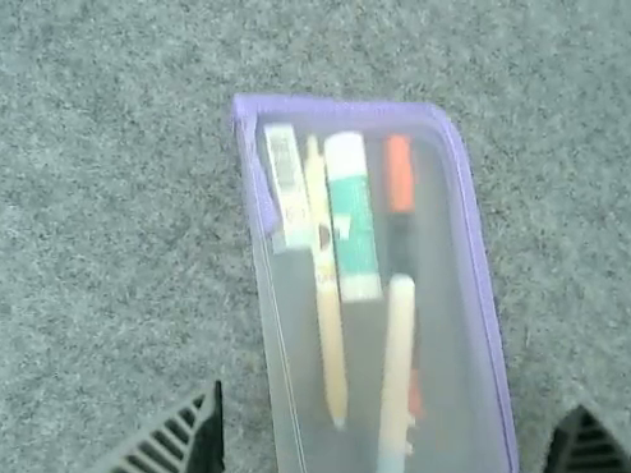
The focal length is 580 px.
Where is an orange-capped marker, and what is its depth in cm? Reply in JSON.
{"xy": [400, 179], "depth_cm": 29.9}
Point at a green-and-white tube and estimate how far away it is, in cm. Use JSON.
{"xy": [351, 217], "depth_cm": 28.9}
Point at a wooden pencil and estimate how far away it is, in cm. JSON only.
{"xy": [330, 321], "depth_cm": 28.3}
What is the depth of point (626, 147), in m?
0.341
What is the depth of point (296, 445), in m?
0.274
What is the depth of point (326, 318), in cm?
28.3
